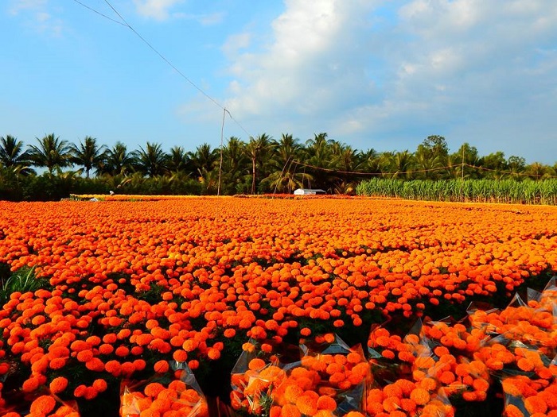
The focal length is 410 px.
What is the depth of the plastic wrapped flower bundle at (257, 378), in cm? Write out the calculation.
Edges: (262, 346), (240, 411)
Real size: about 32.5 cm
Apparent size = sqrt((262 - 240)^2 + (411 - 346)^2) = 69 px
Distance from the camera = focal length * real size / apparent size = 410 * 32.5 / 69 = 193.1 cm
